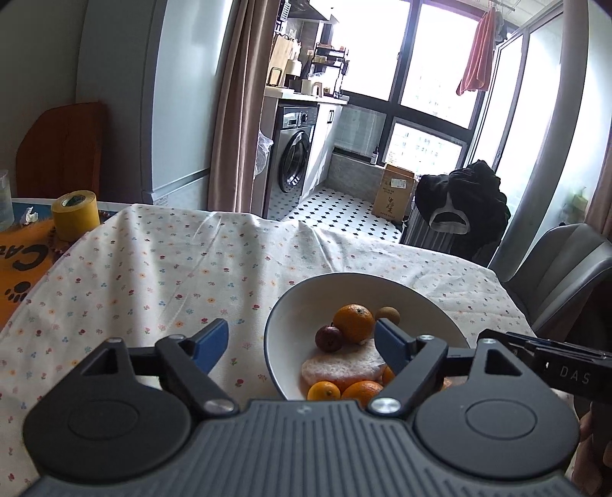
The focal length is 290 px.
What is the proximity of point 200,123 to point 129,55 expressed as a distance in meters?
0.385

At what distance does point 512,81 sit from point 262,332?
2172 mm

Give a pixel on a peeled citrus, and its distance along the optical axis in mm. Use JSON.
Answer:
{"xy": [342, 367], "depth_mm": 225}

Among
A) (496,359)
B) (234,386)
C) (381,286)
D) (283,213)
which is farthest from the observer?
(283,213)

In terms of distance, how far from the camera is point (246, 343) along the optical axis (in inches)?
9.84

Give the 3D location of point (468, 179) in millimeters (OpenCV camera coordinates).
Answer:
(707, -322, 1029)

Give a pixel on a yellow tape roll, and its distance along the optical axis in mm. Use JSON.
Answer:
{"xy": [75, 215], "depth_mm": 306}

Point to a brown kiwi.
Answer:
(387, 314)

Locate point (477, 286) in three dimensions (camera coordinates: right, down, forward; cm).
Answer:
(30.0, 5.4, 41.6)

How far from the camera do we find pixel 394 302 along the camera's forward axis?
303 millimetres

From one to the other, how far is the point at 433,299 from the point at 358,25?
2.823 meters

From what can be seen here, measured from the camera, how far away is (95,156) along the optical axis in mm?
675

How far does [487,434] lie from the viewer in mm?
42

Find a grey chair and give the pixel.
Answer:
(566, 268)

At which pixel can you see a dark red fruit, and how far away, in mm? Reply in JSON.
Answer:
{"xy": [327, 337], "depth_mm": 248}

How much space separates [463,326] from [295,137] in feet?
5.239

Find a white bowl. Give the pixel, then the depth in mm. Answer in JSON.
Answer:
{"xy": [306, 306], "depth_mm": 275}

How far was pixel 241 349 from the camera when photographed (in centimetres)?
24.4

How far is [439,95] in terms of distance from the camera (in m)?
2.070

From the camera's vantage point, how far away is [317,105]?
182.5 cm

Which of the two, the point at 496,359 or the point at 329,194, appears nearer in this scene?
the point at 496,359

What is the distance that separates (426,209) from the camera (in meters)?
1.103
